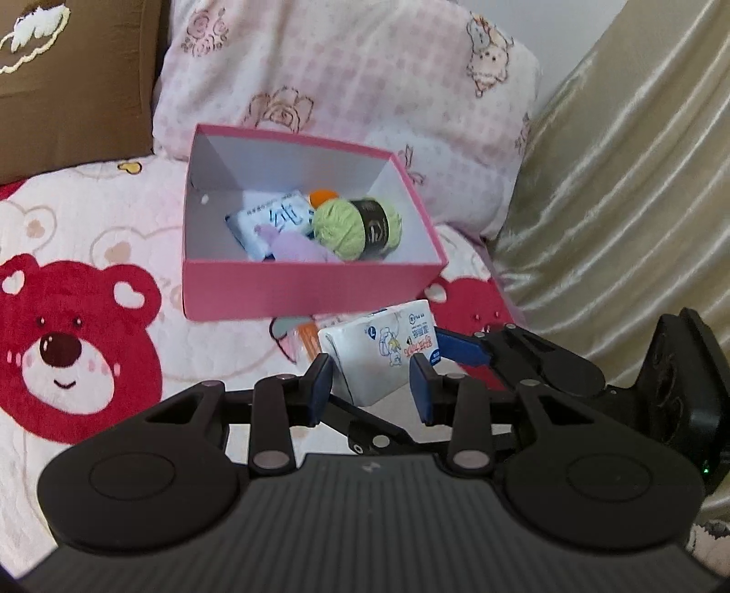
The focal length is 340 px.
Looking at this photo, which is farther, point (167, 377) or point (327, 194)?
point (327, 194)

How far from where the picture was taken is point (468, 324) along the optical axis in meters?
0.50

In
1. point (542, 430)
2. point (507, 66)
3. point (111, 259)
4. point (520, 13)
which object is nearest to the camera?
point (542, 430)

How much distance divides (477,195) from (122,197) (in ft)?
1.86

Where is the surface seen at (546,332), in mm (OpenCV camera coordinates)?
(451, 131, 773)

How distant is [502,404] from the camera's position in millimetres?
88

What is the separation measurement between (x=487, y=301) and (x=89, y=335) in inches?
22.14

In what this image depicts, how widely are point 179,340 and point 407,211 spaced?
1.089 feet

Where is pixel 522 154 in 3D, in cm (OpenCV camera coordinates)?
(29.5, -24.3, 57.7)

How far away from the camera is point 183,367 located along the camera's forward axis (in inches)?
11.80

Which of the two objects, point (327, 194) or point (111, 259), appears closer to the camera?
point (111, 259)

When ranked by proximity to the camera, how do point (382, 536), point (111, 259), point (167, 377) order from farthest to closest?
1. point (111, 259)
2. point (167, 377)
3. point (382, 536)

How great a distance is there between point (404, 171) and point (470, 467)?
1.476ft

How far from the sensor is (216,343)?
333 millimetres

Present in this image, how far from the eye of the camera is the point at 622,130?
60.4 cm

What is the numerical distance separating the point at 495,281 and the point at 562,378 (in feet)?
1.41

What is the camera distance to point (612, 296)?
63.5cm

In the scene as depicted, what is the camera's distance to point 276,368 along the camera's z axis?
34.6cm

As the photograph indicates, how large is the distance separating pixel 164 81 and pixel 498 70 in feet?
1.75

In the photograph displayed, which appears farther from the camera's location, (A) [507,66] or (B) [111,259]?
(A) [507,66]

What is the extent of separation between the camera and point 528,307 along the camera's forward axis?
0.82 metres

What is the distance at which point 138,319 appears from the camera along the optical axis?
0.985 ft

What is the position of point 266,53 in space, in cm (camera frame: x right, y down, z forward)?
(-13.7, -30.6, 36.8)
